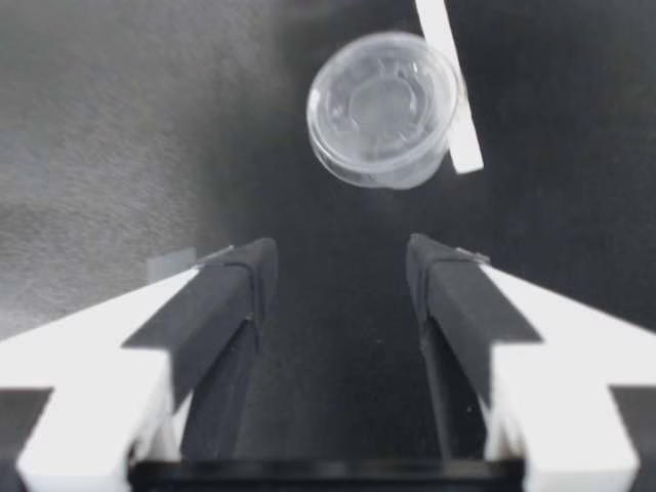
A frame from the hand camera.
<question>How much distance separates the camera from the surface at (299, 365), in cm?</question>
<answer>20.1</answer>
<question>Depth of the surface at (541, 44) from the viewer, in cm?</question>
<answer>21.0</answer>
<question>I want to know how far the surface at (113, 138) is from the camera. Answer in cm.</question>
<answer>25.2</answer>
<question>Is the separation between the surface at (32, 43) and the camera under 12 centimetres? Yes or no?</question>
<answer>No.</answer>
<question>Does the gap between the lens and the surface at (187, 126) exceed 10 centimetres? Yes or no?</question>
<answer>Yes.</answer>
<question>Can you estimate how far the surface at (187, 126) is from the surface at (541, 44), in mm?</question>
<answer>127</answer>
